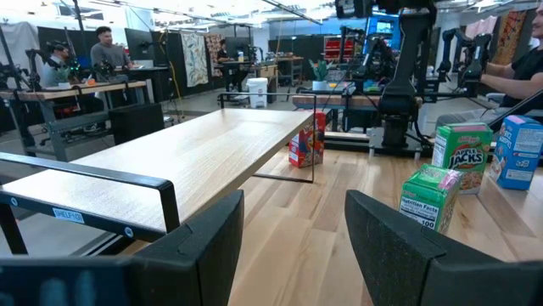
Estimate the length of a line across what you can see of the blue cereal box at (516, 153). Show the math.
Physical span ≈ 13.2 cm
Edge pixels: (508, 188), (526, 117)
Span in the image = √((526 − 508)² + (188 − 117)²) = 73 px
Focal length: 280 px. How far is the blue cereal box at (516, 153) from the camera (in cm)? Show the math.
Distance from the camera = focal length × physical span ÷ span in the image = 280 × 13.2 ÷ 73 = 50.6 cm
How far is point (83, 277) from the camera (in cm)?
3.5
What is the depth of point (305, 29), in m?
4.005
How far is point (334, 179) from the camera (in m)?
0.579
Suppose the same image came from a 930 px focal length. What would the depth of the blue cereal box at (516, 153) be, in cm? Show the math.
Distance from the camera = focal length × physical span ÷ span in the image = 930 × 13.2 ÷ 73 = 168.2 cm
